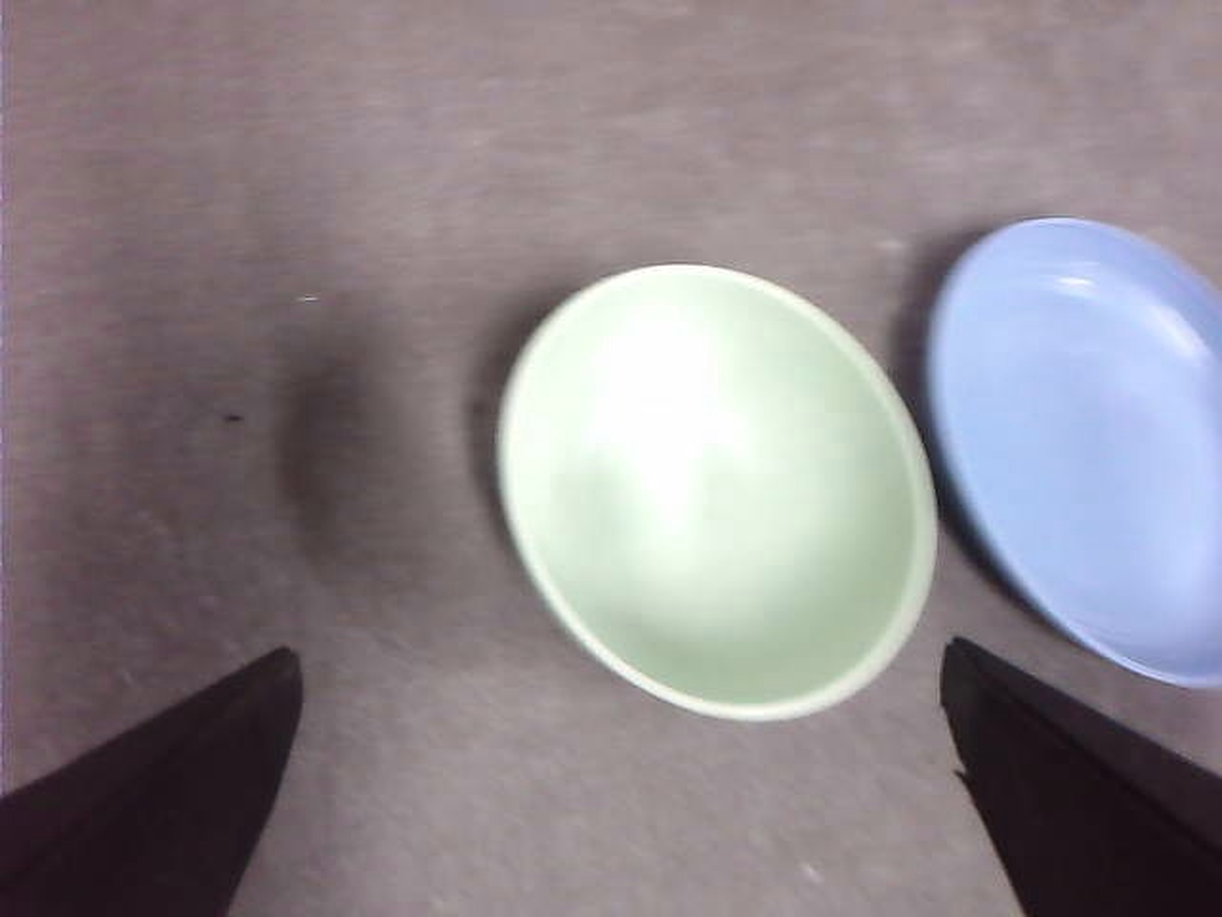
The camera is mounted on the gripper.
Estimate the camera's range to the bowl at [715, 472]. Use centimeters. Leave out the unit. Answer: 31.0
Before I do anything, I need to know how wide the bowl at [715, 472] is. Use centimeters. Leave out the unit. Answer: 14.1
